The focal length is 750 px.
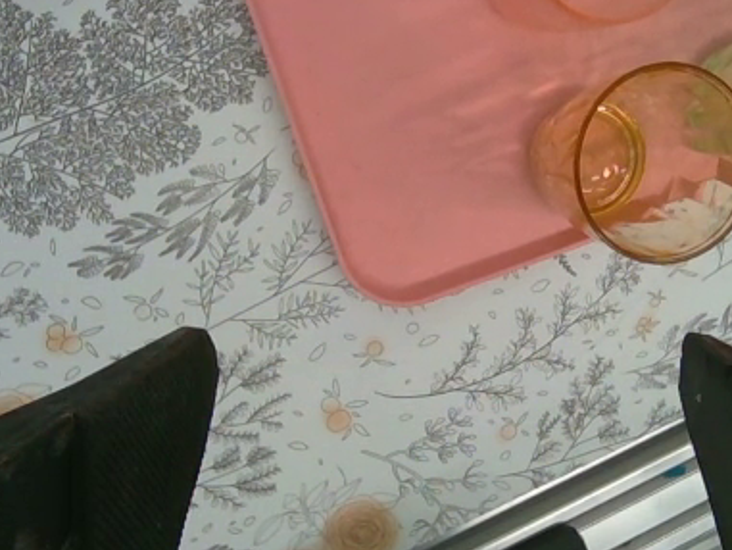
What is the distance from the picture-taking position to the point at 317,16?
362mm

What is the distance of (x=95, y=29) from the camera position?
35.7 cm

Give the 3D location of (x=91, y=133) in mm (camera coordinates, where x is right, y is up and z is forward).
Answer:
(-129, 67, 365)

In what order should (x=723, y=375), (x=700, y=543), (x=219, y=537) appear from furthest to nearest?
1. (x=700, y=543)
2. (x=219, y=537)
3. (x=723, y=375)

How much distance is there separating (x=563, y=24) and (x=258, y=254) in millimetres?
183

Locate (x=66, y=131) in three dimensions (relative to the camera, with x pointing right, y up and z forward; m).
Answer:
(-0.140, 0.067, 0.364)

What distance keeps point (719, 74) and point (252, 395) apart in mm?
285

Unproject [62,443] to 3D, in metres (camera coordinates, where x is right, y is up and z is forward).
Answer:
(-0.037, -0.020, 0.096)

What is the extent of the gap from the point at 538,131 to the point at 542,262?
0.071 m

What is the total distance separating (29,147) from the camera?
36.3 cm

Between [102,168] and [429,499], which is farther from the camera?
[429,499]

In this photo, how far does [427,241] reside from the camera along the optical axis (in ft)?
1.270

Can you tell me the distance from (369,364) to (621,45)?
0.700ft

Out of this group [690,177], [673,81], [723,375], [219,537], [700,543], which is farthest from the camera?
[700,543]

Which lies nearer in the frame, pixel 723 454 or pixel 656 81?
pixel 723 454

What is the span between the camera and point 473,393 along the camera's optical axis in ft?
1.336

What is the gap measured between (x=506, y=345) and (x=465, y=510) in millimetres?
96

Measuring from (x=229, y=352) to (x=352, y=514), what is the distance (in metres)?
0.111

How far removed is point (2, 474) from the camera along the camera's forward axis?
8.4cm

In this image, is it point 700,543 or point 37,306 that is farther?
point 700,543

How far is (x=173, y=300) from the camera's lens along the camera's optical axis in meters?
0.383

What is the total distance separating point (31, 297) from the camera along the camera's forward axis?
0.375 m

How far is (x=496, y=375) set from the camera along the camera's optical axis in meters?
0.407
